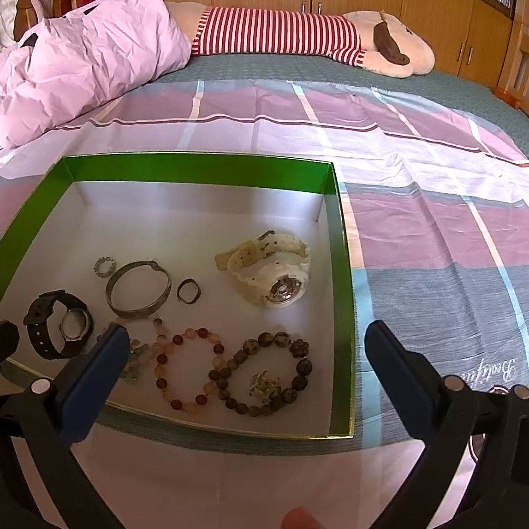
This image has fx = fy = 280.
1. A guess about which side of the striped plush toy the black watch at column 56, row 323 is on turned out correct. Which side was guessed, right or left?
left
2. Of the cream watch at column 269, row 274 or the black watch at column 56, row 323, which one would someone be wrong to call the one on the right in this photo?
the black watch
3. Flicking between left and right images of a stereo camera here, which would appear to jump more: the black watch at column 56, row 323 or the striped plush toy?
the black watch
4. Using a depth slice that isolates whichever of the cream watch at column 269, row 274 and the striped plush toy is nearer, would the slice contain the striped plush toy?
no
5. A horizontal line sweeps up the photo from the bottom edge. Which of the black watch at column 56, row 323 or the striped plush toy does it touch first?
the black watch
